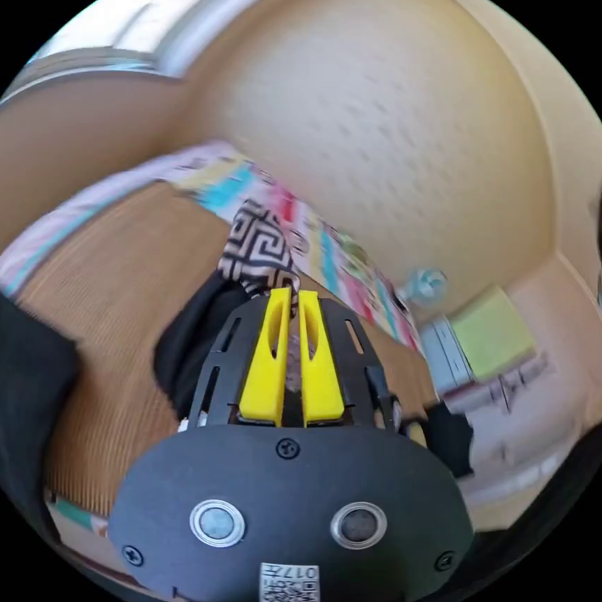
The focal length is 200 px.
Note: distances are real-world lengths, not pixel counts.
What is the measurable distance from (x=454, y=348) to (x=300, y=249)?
2444 mm

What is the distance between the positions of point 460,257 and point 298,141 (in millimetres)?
2027

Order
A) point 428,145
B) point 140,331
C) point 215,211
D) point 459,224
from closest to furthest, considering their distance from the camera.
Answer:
point 140,331 → point 215,211 → point 428,145 → point 459,224

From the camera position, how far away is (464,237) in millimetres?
1562

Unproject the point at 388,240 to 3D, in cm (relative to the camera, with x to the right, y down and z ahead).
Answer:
(81.4, -55.3, 167.2)

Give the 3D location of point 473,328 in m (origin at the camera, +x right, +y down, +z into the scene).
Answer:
(2.358, 0.389, 2.071)

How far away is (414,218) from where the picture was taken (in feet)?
4.88

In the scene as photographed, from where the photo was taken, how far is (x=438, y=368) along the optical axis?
2.09 meters

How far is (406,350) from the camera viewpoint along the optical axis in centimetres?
133.2

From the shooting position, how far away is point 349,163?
1204mm

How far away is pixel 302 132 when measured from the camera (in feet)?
3.47

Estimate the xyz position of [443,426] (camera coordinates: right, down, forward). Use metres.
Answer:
(0.618, 0.546, 0.617)

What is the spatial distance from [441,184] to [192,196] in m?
1.80

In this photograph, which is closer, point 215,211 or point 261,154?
point 215,211

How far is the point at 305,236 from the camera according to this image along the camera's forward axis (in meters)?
1.14

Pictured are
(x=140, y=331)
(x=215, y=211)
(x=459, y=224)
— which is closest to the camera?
(x=140, y=331)

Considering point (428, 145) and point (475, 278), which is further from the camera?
point (475, 278)

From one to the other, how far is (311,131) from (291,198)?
0.52 metres

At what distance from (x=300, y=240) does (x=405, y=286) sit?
1267mm

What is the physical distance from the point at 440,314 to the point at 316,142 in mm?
2673

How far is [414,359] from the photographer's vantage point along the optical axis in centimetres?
135.3

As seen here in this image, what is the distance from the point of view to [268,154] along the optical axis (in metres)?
1.18
